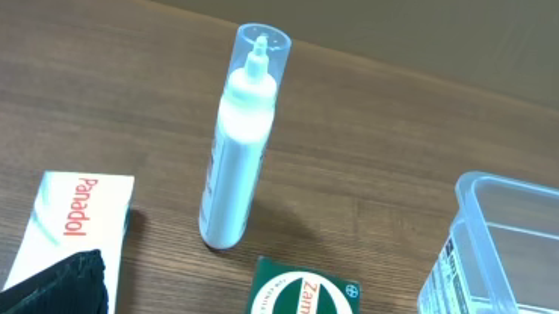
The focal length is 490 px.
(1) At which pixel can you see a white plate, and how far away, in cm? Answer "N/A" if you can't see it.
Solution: N/A
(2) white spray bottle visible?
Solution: yes
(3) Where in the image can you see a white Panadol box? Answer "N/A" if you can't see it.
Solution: (65, 231)
